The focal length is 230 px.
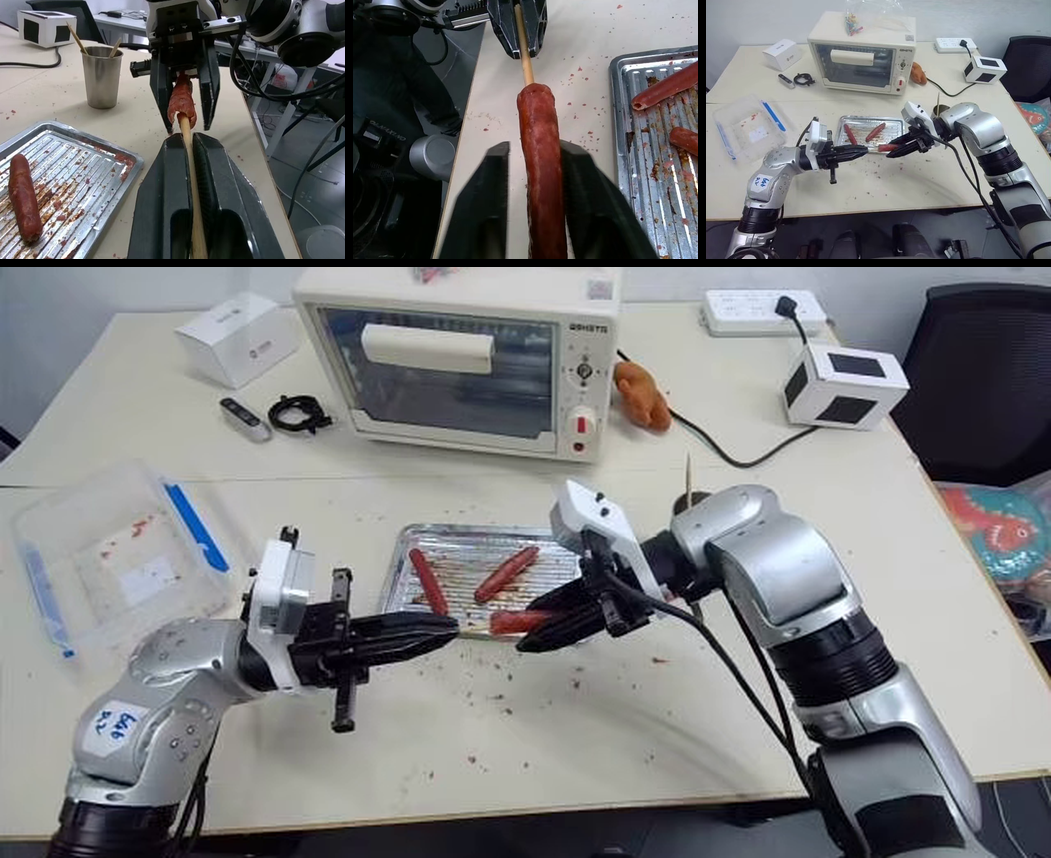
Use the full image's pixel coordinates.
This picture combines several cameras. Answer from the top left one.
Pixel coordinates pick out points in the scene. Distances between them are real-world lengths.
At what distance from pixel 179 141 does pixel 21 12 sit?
0.68 metres

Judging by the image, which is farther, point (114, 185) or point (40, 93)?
point (40, 93)

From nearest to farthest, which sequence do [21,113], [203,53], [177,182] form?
[177,182]
[203,53]
[21,113]

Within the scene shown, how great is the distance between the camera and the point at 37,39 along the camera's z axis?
0.57 metres

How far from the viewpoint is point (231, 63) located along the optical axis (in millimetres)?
267

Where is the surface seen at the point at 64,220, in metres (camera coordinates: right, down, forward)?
(-0.093, 0.079, 0.194)

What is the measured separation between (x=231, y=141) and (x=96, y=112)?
216 millimetres

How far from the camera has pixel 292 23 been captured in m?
0.26

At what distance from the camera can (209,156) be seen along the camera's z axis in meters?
0.07

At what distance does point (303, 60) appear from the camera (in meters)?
0.29

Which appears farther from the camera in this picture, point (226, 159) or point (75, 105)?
point (75, 105)

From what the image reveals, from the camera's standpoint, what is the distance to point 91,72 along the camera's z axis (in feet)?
1.13

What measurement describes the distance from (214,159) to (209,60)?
0.12 m

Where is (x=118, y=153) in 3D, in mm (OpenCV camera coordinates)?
(-65, 28, 273)

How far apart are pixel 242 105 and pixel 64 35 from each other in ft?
1.68

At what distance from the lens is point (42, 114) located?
1.093 feet

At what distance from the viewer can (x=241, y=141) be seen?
0.35 meters

